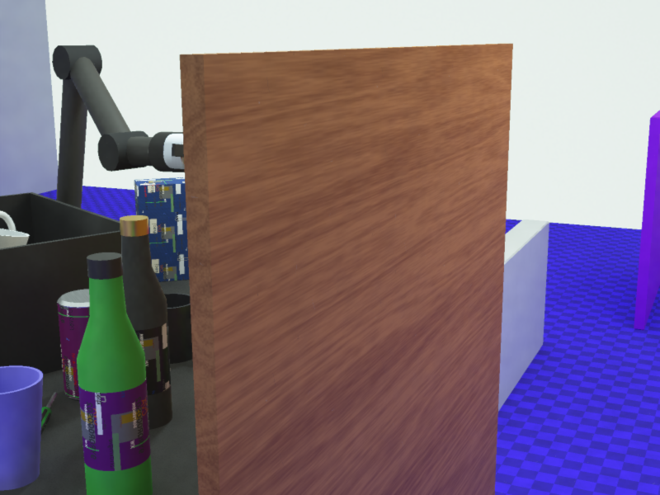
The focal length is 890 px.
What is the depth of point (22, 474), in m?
0.85
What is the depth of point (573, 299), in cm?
382.8
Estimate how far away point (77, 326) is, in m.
1.02
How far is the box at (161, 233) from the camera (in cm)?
156.2
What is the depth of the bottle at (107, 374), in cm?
75.9
